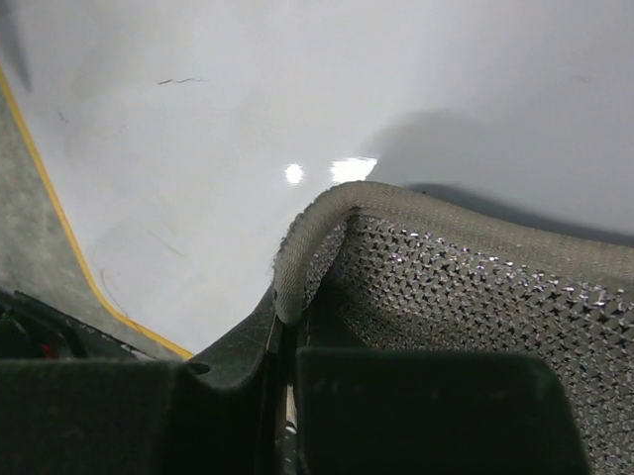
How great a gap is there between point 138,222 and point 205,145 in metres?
0.077

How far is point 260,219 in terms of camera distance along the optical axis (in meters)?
0.157

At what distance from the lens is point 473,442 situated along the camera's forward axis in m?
0.029

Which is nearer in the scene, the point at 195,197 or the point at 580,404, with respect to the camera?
the point at 580,404

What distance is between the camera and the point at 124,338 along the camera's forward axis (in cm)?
31.5

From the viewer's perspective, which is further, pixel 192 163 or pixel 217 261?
pixel 217 261

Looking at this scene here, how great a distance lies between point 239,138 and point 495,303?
0.093m

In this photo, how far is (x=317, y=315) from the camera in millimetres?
105

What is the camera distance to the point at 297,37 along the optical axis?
112mm

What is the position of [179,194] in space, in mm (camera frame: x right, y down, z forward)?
(-57, -18, 178)

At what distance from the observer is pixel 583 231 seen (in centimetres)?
9.6

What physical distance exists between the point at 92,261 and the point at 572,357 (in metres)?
0.264

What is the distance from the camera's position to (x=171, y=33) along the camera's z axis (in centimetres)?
13.7

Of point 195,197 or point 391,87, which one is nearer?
point 391,87

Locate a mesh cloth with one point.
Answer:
(505, 297)

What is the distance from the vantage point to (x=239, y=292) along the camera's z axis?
0.188 m

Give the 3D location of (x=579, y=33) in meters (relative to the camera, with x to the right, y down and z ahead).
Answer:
(0.049, -0.038, 0.079)

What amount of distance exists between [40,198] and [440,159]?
0.884ft
